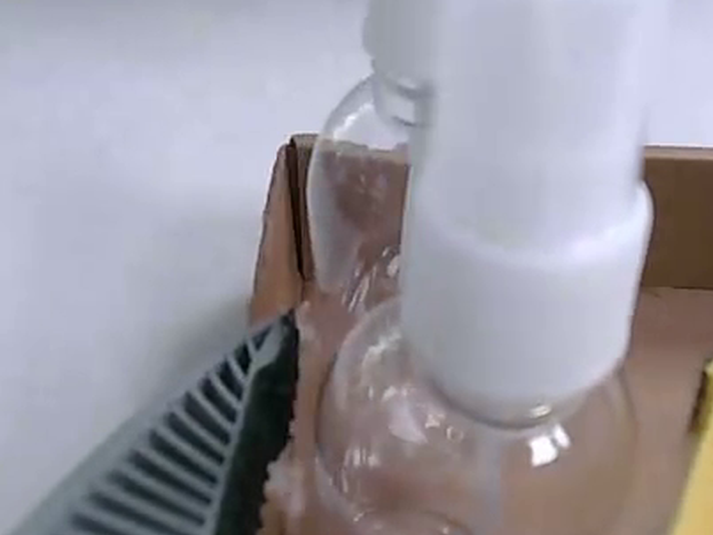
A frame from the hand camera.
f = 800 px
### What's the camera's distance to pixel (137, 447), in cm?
Approx. 9.7 cm

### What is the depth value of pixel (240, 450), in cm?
Approx. 10.1 cm

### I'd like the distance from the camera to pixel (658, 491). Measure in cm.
Approx. 20.7 cm

